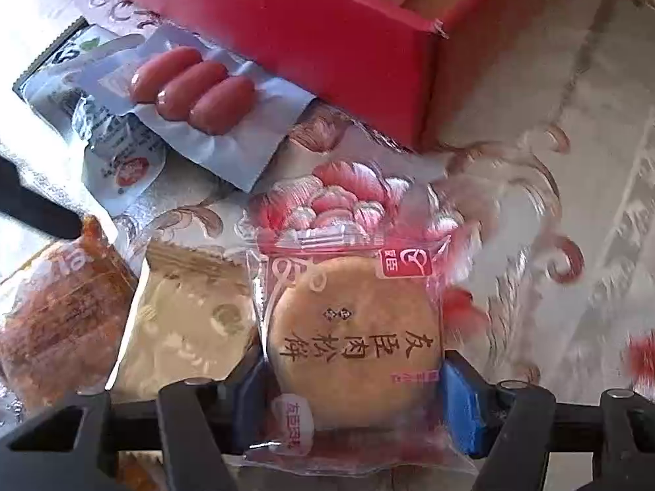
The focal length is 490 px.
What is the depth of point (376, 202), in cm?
19.2
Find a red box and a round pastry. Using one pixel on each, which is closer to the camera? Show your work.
Red box: at (397, 68), depth ~ 15.9 cm
Round pastry: at (356, 345), depth ~ 13.2 cm
Compare the depths: 13.2 < 15.9
Closer: round pastry
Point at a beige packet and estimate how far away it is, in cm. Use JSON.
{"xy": [191, 324], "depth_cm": 14.4}
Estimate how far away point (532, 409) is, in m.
0.083
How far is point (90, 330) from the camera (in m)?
0.157
